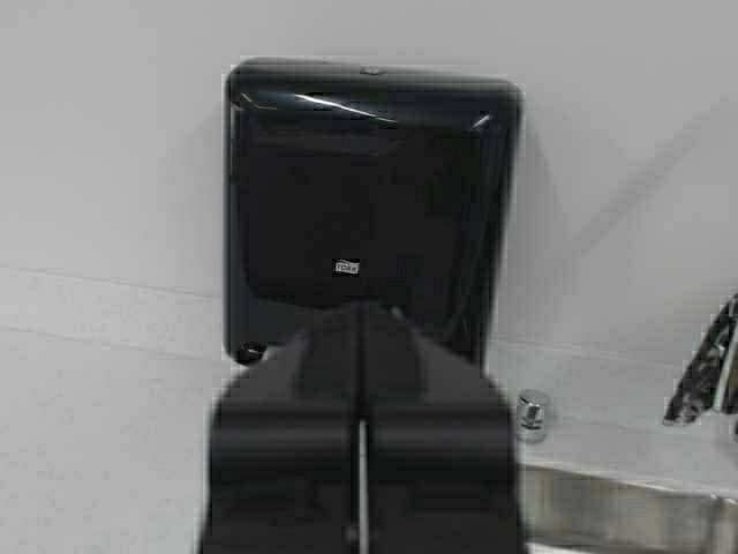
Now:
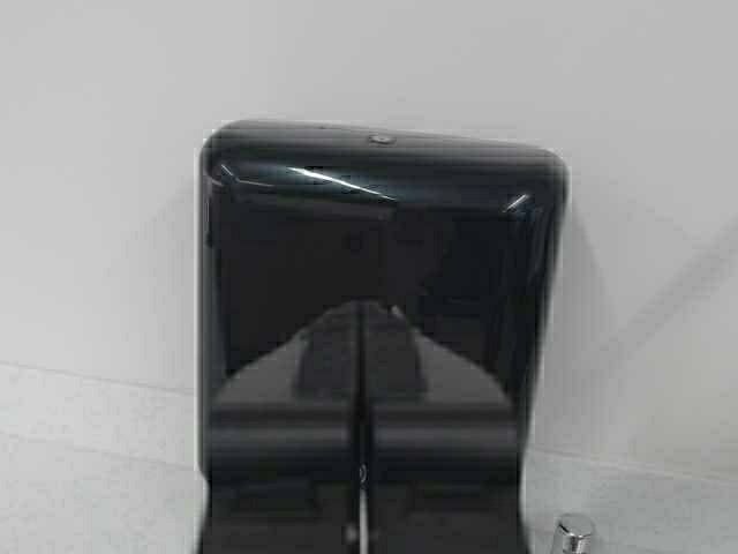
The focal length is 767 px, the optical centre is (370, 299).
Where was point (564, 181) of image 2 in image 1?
[518, 105]
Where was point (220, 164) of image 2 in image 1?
[240, 92]
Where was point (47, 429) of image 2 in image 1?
[87, 329]
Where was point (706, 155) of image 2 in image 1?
[642, 87]
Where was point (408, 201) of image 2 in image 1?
[394, 122]
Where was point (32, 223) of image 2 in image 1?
[73, 149]
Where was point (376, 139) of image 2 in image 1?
[367, 70]
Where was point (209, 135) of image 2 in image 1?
[229, 71]
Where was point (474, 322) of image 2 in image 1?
[447, 221]
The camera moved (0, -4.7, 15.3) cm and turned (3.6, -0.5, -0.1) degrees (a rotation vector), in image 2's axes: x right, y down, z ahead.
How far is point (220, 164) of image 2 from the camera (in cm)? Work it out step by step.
In image 1: (240, 92)
Lens distortion: small
With the camera's turn undone = (240, 92) rotated by (-3.6, 0.5, 0.1) degrees = (249, 143)
Parallax in x = 249 − 220 = 29 px
Pixels from centre = 249 − 370 = -121 px
Depth = (focal length × move right − pixels from centre × move ahead) / parallax = (767 × 0 − (-121) × 15.3) / 29 = (0 − (-1851.3)) / 29 = 1851.3 / 29 = 63.8 cm
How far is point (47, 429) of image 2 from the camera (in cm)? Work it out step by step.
In image 1: (87, 329)
Lens distortion: small
With the camera's turn undone = (87, 329) rotated by (-3.6, 0.5, 0.1) degrees = (93, 377)
Parallax in y = 377 − 429 = -52 px
Pixels from centre = 377 − 299 = 78 px
Depth = (focal length × move down − pixels from centre × move ahead) / parallax = (767 × (-4.7) − 78 × 15.3) / (-52) = (-3604.9 − 1193.4) / (-52) = -4798.3 / (-52) = 92.3 cm
